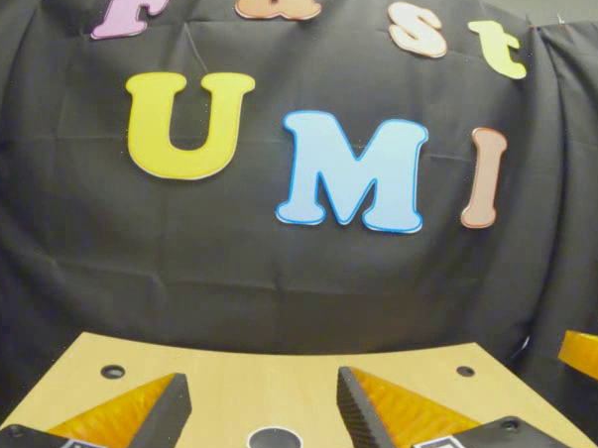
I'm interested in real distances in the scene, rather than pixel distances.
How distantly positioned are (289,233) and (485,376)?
0.782 meters

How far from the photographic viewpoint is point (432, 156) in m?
0.834

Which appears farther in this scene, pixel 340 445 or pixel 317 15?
pixel 317 15

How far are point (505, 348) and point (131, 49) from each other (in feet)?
5.651

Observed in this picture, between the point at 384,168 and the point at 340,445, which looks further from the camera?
the point at 384,168

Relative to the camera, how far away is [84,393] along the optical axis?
0.491 meters

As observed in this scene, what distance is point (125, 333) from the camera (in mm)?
826

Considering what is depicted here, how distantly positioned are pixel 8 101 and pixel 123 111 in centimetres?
52.3

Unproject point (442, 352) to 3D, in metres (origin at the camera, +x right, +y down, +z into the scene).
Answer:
(0.490, 0.472, 0.896)

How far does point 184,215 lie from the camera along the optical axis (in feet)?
2.621

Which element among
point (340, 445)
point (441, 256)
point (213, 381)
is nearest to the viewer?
point (340, 445)

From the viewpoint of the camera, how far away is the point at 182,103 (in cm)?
76.1

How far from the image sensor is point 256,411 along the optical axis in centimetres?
57.7

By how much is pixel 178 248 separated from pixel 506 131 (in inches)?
43.12

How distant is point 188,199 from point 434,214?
2.248ft

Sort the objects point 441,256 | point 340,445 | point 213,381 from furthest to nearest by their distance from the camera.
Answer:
point 441,256 → point 213,381 → point 340,445

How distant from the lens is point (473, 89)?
80.9 cm

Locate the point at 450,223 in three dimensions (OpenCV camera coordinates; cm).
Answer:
(45.7, -0.3, 87.5)

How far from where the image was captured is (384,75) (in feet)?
2.549

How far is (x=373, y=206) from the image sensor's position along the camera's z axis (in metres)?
0.837

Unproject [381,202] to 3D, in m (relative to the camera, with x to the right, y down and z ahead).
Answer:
(0.224, -0.065, 0.837)

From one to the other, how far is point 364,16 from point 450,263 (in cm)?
88.0

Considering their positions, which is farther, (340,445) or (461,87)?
(461,87)
